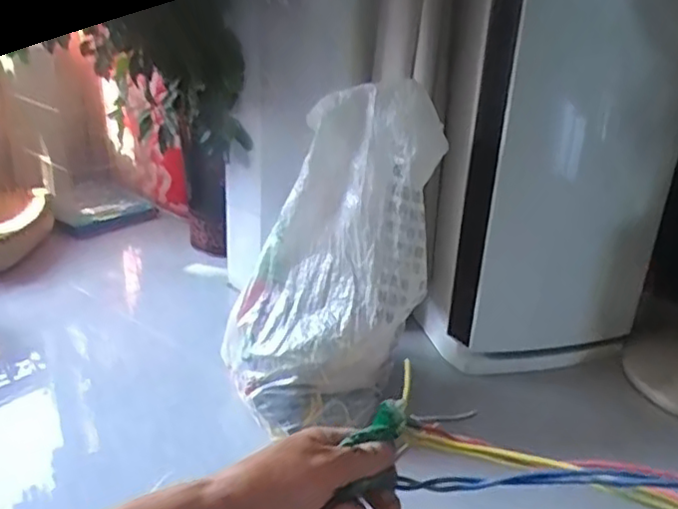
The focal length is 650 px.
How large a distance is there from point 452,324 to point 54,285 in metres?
1.172

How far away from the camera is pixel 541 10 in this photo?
118.3cm

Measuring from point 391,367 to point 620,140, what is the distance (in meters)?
0.724

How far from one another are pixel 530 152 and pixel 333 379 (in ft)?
2.033

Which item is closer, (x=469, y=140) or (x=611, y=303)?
(x=469, y=140)

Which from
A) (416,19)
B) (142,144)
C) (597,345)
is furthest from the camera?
(142,144)

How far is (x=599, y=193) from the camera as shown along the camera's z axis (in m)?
1.489

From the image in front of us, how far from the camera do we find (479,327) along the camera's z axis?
1508 mm

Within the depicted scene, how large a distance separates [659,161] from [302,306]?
837mm

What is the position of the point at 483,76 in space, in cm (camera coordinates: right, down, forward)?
(29.6, -36.5, 133.9)

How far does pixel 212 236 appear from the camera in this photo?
2.191m

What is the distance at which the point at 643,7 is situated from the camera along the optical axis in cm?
125.5

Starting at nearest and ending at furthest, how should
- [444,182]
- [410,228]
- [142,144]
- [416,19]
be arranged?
1. [410,228]
2. [416,19]
3. [444,182]
4. [142,144]

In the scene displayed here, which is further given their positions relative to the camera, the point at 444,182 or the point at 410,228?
the point at 444,182

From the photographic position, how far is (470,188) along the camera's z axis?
142.8cm

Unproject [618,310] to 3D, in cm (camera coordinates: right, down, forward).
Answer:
(68.5, 13.8, 159.7)

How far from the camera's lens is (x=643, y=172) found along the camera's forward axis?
1443mm

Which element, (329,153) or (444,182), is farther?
(444,182)

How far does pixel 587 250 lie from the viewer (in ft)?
5.046

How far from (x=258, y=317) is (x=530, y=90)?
2.299ft

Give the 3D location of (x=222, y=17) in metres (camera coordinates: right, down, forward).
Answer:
(-0.291, -0.593, 1.633)

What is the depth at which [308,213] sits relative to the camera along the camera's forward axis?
1257mm

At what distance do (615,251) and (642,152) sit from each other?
9.47 inches
